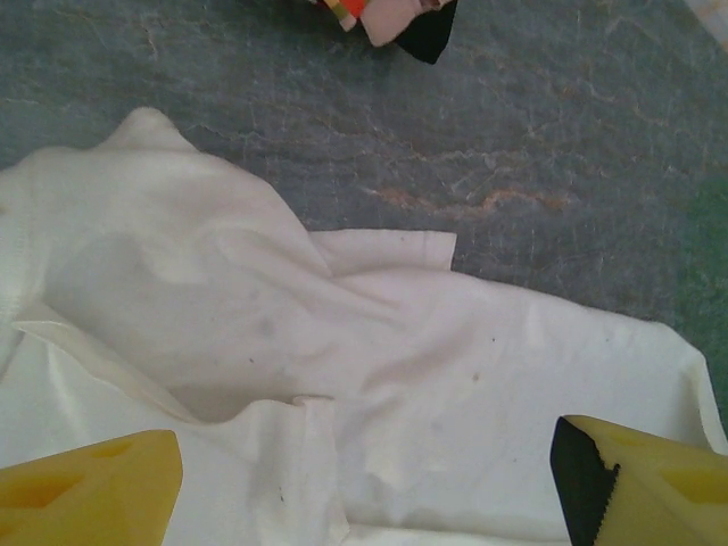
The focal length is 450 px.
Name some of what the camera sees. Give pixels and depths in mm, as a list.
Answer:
- rumpled off-white t-shirt (375, 364): 273 mm
- grey mottled table (546, 149): 335 mm

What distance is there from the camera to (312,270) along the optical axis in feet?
0.80

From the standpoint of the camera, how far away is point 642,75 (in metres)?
0.39

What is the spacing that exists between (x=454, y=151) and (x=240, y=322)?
6.93 inches

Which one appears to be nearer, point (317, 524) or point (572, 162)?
point (317, 524)

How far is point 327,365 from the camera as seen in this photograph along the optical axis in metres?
0.26

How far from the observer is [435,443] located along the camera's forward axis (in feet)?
0.96

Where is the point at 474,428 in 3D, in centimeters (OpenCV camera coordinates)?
(8.0, 10.6, 30.8)

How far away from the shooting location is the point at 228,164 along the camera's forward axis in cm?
22.3

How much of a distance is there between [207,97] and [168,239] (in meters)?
0.08

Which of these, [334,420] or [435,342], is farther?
[435,342]

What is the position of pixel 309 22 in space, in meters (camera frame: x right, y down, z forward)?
(-0.027, -0.142, 0.251)

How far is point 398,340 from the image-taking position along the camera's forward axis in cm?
28.0

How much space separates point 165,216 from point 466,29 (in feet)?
0.76

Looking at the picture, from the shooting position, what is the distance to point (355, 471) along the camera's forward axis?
26.8cm

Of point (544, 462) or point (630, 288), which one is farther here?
point (630, 288)

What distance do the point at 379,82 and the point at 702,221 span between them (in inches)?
14.33

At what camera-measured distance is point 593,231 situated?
359mm
